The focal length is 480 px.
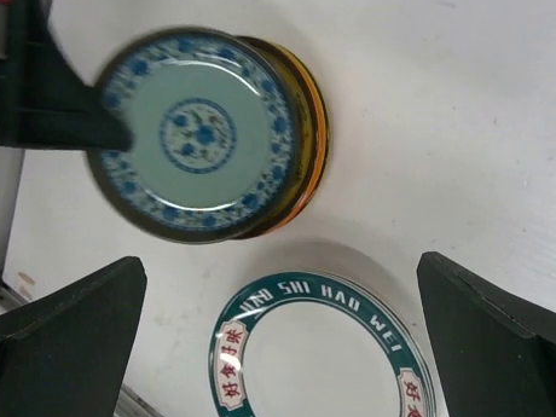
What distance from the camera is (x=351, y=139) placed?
1.116 feet

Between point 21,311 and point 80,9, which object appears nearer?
point 21,311

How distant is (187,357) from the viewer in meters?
0.444

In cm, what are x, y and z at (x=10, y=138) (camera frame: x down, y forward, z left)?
(-4.1, 28.0, 15.5)

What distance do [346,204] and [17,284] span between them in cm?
43.6

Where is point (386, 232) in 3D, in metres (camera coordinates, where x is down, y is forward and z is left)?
(0.017, 0.334, -0.076)

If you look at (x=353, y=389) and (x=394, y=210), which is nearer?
(x=394, y=210)

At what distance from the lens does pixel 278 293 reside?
357mm

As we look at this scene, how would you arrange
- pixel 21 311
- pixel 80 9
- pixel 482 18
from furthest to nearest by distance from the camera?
pixel 80 9
pixel 482 18
pixel 21 311

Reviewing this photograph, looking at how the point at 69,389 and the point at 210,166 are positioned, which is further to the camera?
the point at 210,166

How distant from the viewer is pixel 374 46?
0.325 meters

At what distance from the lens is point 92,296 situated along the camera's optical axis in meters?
0.114

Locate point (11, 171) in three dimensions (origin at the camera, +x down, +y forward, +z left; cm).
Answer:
(-4.9, 63.4, 34.8)

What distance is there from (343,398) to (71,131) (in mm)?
270

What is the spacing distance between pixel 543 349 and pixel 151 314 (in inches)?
16.89

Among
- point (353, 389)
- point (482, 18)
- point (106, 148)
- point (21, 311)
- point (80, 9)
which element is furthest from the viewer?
point (80, 9)

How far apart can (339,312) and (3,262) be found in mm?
533

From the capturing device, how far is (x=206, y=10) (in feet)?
1.295

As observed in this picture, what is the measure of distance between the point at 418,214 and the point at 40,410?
271mm

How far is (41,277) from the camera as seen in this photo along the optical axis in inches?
21.69

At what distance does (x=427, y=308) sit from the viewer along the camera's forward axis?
14.0 cm

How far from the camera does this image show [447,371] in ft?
0.396

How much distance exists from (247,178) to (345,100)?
0.296 ft
